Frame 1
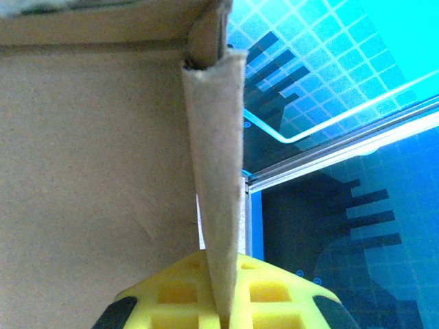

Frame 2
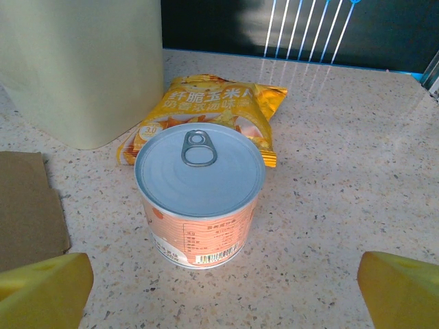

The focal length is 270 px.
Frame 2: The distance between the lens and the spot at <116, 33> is 20.0 cm.
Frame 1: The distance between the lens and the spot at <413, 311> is 42.3 cm.
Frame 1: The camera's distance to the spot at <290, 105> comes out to 51.4 cm.
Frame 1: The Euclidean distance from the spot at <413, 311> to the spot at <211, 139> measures 53.9 cm.
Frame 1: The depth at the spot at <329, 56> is 41.7 cm.
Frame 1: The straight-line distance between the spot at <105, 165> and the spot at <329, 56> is 41.6 cm.
